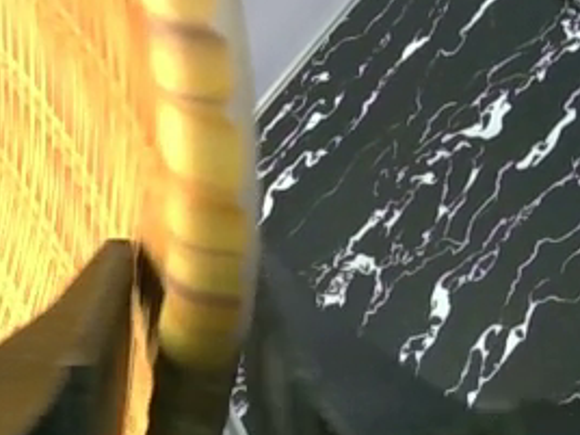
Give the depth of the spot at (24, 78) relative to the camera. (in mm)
~201mm
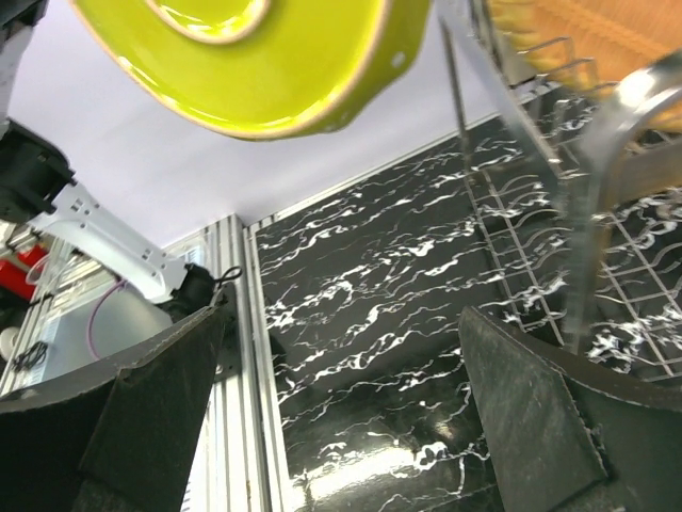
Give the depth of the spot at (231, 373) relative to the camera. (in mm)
~666mm
